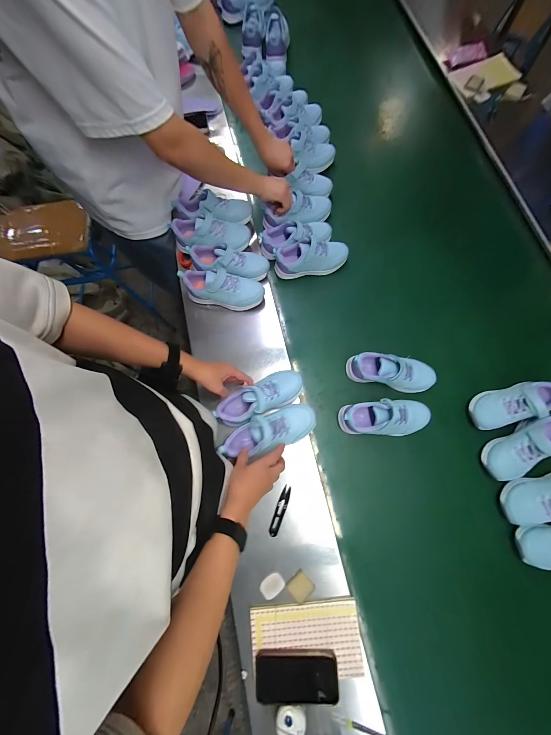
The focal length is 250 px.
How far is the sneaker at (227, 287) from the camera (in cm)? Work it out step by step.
Edge pixels: (180, 278), (264, 295)
Actual size across the line of sight ≈ 22.3 cm
Size in the image = √((264 - 180)² + (295 - 278)²) = 86 px
Depth = focal length × actual size / size in the image = 250 × 22.3 / 86 = 64.8 cm
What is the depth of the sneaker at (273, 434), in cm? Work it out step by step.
Edge pixels: (218, 451), (315, 414)
Actual size across the line of sight ≈ 22.4 cm
Size in the image = √((315 - 218)² + (451 - 414)²) = 104 px
Depth = focal length × actual size / size in the image = 250 × 22.4 / 104 = 53.8 cm
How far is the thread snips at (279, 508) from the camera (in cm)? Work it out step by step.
Edge pixels: (288, 485), (271, 537)
Actual size across the line of sight ≈ 11.9 cm
Size in the image = √((288 - 271)² + (537 - 485)²) = 55 px
Depth = focal length × actual size / size in the image = 250 × 11.9 / 55 = 54.1 cm
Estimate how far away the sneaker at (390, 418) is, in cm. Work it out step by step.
Edge pixels: (337, 416), (430, 419)
Actual size across the line of sight ≈ 21.5 cm
Size in the image = √((430 - 337)² + (419 - 416)²) = 93 px
Depth = focal length × actual size / size in the image = 250 × 21.5 / 93 = 57.8 cm
